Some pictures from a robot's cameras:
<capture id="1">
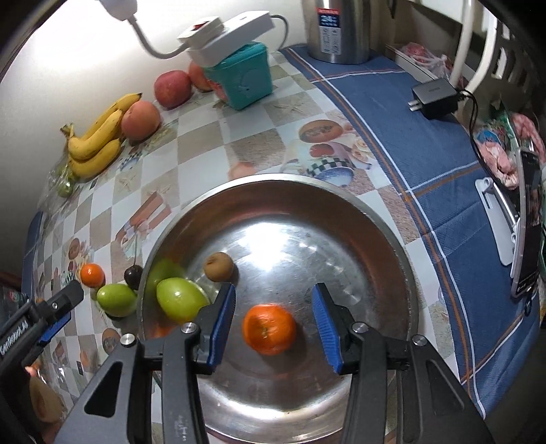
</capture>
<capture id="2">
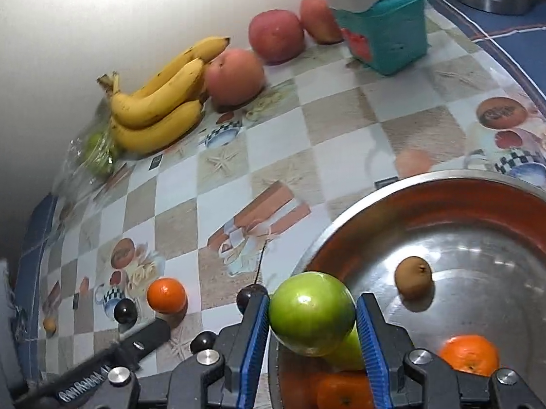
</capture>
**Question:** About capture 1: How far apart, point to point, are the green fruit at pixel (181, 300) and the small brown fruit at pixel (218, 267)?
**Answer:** Around 0.043 m, point to point.

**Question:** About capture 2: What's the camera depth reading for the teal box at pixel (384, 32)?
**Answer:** It's about 0.231 m away.

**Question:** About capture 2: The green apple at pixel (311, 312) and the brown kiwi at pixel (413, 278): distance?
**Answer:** My estimate is 0.096 m.

